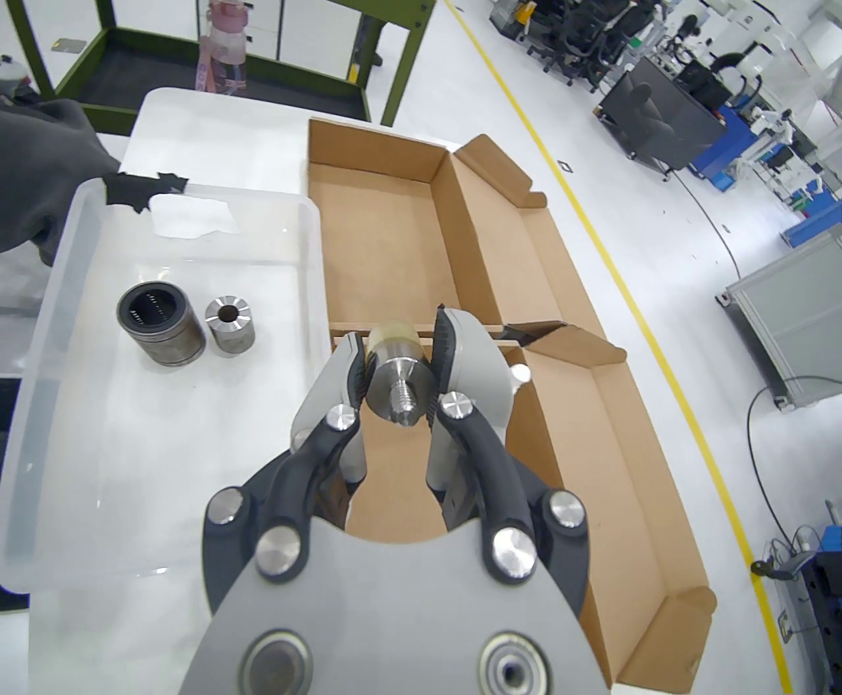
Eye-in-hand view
How long does the dark metal bushing @ (x=153, y=312) measure from end to end? Answer: I'd put the dark metal bushing @ (x=153, y=312) at 0.080 m.
Does the dark metal bushing @ (x=153, y=312) measure wider than 0.02 m across? Answer: Yes.
How far does the dark metal bushing @ (x=153, y=312) lie from the point of view of this shot? Answer: About 0.278 m from the camera.
